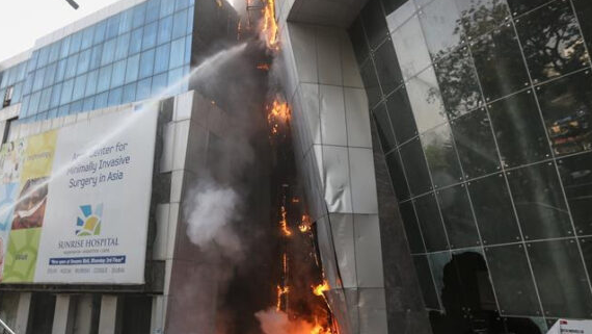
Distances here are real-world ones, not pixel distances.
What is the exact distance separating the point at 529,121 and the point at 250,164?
12.9m

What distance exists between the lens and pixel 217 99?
1821 centimetres

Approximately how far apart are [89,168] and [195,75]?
5883 mm

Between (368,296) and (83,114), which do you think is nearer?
(368,296)

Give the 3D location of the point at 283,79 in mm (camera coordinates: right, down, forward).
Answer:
(-553, -3455, 15920)

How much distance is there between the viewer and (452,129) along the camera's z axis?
10.3m

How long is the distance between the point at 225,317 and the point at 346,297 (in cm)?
673

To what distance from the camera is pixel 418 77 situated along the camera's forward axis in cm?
1104

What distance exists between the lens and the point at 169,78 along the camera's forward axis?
55.6 ft

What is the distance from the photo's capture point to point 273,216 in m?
20.1

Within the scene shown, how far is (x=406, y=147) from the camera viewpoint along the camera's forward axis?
11697 millimetres

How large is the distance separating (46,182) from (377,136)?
1442 centimetres

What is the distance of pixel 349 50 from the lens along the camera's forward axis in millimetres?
13942

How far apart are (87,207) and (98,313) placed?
14.3ft

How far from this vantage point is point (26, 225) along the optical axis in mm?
16878

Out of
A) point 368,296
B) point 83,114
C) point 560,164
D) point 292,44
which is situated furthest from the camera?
point 83,114

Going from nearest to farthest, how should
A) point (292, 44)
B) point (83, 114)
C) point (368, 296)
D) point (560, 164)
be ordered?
point (560, 164) → point (368, 296) → point (292, 44) → point (83, 114)

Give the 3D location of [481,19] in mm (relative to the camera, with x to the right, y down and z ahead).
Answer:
(4100, -3298, 9424)

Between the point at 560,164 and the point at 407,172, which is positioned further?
the point at 407,172

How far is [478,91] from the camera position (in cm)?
961

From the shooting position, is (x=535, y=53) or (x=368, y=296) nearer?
(x=535, y=53)

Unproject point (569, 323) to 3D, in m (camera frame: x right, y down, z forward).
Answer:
(5.18, 2.97, 8.19)

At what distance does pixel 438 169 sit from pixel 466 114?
5.15ft
